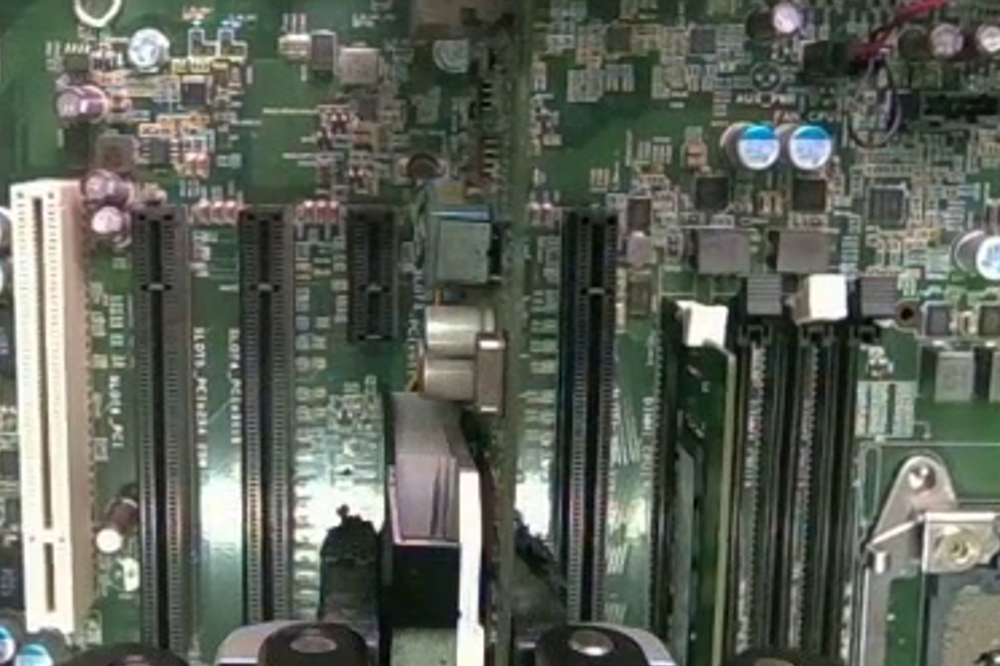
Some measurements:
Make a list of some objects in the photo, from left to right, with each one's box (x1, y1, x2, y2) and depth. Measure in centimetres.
- white PCI slot: [11, 180, 94, 636]; 19.4 cm
- black expansion slot: [132, 207, 199, 653]; 20.1 cm
- black memory slot: [239, 207, 293, 623]; 20.0 cm
- black expansion slot: [344, 207, 401, 344]; 20.0 cm
- black expansion slot: [554, 209, 618, 620]; 19.8 cm
- blue silver capacitor: [720, 124, 780, 172]; 19.3 cm
- blue silver capacitor: [780, 124, 836, 175]; 19.2 cm

